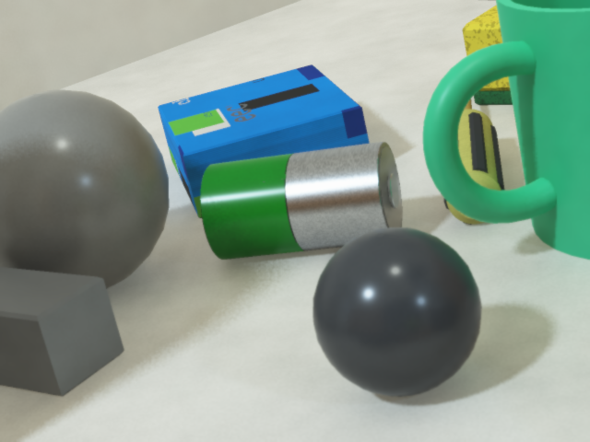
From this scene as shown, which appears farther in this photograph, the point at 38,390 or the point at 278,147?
the point at 278,147

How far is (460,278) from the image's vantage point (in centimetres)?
31.5

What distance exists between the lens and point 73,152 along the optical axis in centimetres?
40.4

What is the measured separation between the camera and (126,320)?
41.4 cm

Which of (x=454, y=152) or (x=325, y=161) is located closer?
(x=454, y=152)

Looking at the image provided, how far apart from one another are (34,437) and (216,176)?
115 millimetres

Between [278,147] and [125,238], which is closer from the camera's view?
[125,238]

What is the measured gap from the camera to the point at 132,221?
414 mm

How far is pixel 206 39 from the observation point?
2.581 feet

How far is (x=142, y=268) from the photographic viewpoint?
45.4cm

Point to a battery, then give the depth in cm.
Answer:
(300, 200), 41.6 cm

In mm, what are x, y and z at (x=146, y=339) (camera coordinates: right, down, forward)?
(-46, 36, 398)

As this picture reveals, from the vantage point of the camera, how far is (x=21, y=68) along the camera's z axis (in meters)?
0.73

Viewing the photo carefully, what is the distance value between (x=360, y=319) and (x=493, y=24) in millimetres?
249

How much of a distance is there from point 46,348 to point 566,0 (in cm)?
20.0

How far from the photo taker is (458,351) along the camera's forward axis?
315 mm

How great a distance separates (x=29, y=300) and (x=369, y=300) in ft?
0.38

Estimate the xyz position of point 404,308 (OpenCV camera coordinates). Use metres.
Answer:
(0.026, 0.021, 0.307)

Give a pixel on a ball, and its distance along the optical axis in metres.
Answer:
[78, 186], 0.402 metres
